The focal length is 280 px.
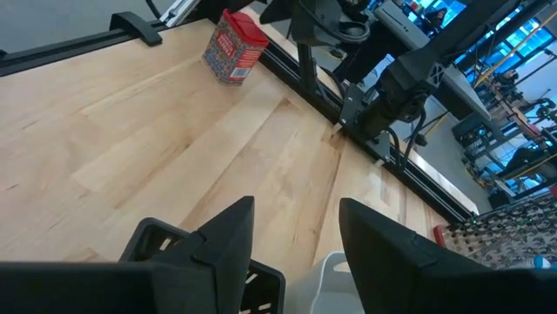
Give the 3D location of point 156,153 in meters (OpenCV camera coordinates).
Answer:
(-0.119, -0.005, 0.278)

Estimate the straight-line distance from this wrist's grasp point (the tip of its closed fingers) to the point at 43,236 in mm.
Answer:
190

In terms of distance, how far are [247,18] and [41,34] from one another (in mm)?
233

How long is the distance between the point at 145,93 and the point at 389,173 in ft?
1.47

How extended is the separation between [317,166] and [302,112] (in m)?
0.12

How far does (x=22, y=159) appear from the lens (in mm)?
209

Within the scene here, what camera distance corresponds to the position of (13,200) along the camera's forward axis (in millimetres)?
192

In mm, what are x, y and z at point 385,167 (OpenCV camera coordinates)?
(213, 17, 547)

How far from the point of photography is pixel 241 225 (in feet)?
0.27

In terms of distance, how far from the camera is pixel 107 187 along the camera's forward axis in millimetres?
232

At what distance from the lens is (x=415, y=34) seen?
0.81 m

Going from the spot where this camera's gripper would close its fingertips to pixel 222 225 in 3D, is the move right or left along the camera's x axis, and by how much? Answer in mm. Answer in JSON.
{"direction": "left", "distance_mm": 26}

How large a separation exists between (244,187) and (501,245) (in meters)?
0.40

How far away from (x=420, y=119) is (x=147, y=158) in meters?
0.44

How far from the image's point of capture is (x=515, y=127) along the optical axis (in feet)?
13.00

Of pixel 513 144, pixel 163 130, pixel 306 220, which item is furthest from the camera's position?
pixel 513 144

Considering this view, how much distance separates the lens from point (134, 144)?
0.887 feet

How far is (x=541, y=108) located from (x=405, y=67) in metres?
4.82

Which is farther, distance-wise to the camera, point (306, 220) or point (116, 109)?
point (306, 220)

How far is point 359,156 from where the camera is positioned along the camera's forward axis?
516mm

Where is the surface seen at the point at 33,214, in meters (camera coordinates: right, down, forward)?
(-0.168, 0.038, 0.194)

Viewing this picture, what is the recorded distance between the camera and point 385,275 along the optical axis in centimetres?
7.0

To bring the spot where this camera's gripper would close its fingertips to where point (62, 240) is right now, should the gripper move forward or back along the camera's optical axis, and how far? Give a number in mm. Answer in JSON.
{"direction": "forward", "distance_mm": 85}

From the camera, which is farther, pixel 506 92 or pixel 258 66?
pixel 506 92

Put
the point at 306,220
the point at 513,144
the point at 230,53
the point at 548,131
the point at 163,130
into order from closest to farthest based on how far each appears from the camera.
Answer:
the point at 163,130 < the point at 306,220 < the point at 230,53 < the point at 548,131 < the point at 513,144

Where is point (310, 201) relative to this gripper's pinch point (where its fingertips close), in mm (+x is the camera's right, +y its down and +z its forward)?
(34, 36, 257)

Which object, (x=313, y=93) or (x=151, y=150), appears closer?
(x=151, y=150)
